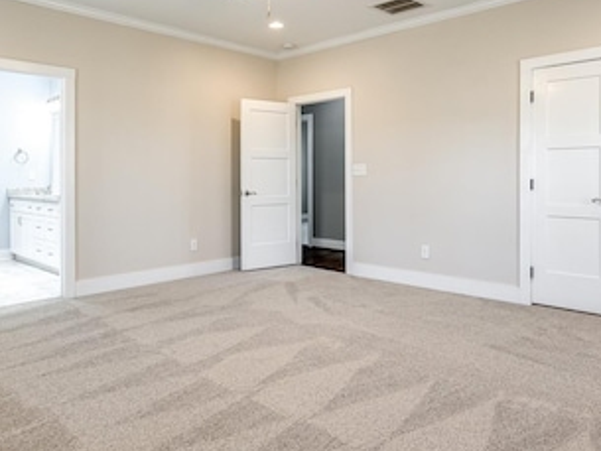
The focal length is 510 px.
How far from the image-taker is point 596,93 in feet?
13.5

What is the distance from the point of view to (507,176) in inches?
182

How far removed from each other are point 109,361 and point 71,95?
2.63m

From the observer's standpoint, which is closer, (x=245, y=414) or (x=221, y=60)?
(x=245, y=414)

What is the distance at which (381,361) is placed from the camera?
3198 mm

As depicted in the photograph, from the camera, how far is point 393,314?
167 inches

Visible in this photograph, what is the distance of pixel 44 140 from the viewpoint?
7388mm

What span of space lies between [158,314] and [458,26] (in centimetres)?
373

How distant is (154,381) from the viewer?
2834 mm

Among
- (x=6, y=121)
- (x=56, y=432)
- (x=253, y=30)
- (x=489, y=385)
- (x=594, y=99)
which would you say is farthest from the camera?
(x=6, y=121)

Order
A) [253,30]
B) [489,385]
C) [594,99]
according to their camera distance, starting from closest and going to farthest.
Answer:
[489,385]
[594,99]
[253,30]

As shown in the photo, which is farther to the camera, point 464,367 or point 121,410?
point 464,367

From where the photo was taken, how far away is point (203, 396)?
266 cm

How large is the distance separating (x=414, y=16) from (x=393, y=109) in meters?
0.93

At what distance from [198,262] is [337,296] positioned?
1718 millimetres

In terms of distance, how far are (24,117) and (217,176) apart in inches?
140

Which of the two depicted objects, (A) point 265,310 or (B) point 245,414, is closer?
(B) point 245,414

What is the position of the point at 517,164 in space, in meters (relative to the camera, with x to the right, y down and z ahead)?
(1.86, -0.56, 4.56)

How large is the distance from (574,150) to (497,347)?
1.85 m

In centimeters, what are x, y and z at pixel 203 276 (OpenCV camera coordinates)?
(-106, 53, 559)

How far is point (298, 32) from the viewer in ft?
17.8

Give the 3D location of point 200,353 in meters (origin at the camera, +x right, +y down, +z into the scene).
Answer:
(-0.64, 0.78, 3.26)

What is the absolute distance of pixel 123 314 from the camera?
411cm
